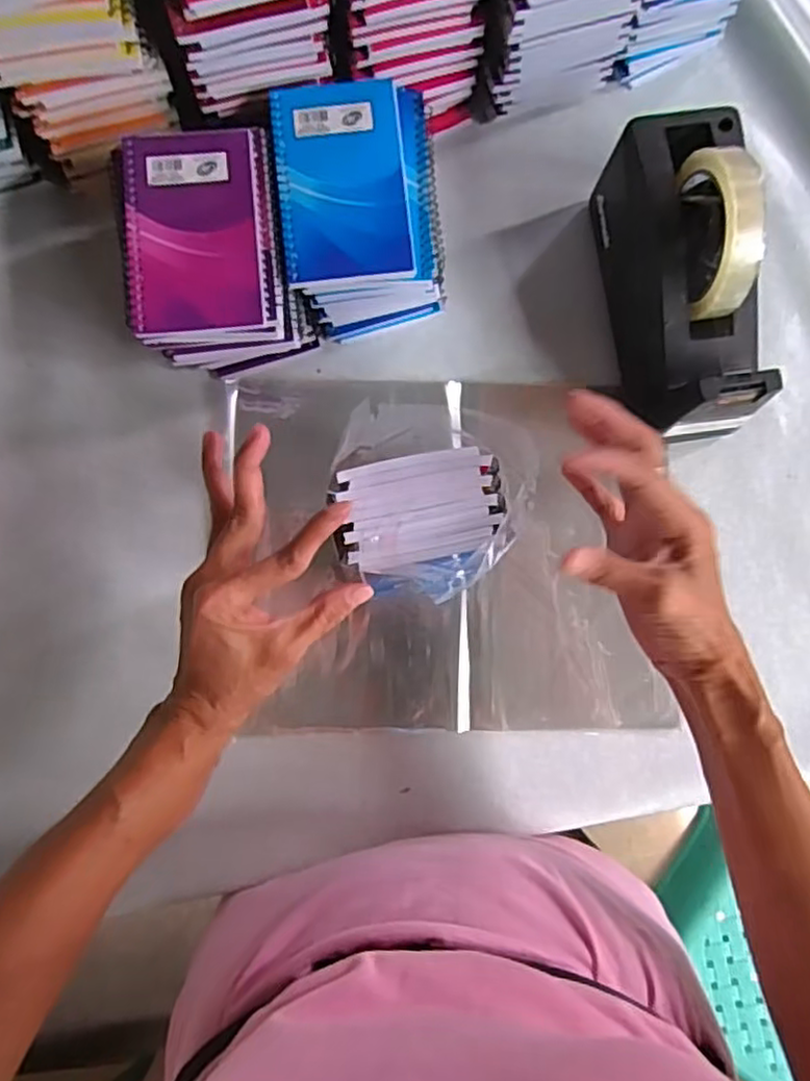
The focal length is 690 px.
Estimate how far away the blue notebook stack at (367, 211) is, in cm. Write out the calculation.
Edge pixels: (344, 82), (370, 334)
Real span ~ 17.9 cm
Apparent span = sqrt((370 - 344)**2 + (334 - 82)**2) = 253 px
Depth = focal length * real span / apparent span = 690 * 17.9 / 253 = 48.8 cm
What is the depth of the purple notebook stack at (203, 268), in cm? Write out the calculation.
Edge pixels: (222, 128), (222, 378)
Real span ~ 17.4 cm
Apparent span = 378 - 128 = 250 px
Depth = focal length * real span / apparent span = 690 * 17.4 / 250 = 48.0 cm
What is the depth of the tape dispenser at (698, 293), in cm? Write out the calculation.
Edge pixels: (666, 112), (710, 435)
Real span ~ 22.0 cm
Apparent span = sqrt((710 - 666)**2 + (435 - 112)**2) = 326 px
Depth = focal length * real span / apparent span = 690 * 22.0 / 326 = 46.6 cm
